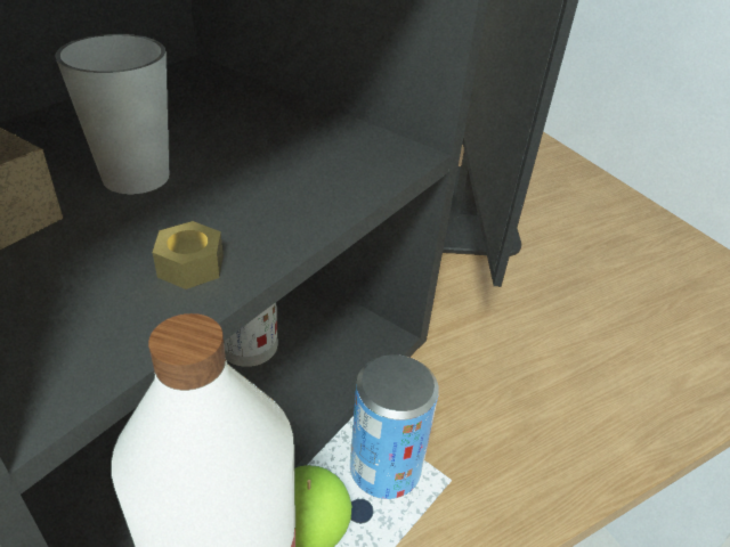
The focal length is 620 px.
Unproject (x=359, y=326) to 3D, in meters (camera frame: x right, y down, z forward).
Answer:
(-0.006, 0.059, 0.691)

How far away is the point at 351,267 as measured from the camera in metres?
0.69

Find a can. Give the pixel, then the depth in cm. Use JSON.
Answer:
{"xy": [391, 425], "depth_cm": 48.0}

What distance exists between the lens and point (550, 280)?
2.636 ft

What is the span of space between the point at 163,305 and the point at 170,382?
0.13m

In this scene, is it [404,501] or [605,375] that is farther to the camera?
[605,375]

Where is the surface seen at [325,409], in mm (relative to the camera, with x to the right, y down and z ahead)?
(-38, 131, 601)

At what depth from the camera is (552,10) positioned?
0.48 metres

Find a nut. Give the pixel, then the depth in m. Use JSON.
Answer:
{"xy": [192, 264], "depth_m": 0.378}

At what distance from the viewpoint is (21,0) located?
506 millimetres

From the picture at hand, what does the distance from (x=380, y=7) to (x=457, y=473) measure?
0.41 m

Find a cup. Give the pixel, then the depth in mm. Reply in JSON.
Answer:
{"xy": [121, 107], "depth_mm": 413}

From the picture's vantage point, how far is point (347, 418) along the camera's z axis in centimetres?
60.6

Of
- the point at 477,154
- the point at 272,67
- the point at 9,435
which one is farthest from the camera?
the point at 477,154

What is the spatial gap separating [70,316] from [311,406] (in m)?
0.29

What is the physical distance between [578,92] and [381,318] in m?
0.59

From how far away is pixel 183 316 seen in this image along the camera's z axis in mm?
272

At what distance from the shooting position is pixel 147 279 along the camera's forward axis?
0.39 meters

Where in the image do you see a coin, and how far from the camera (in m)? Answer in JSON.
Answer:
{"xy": [362, 511], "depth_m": 0.539}

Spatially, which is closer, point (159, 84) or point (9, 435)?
point (9, 435)

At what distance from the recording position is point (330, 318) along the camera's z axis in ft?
2.29
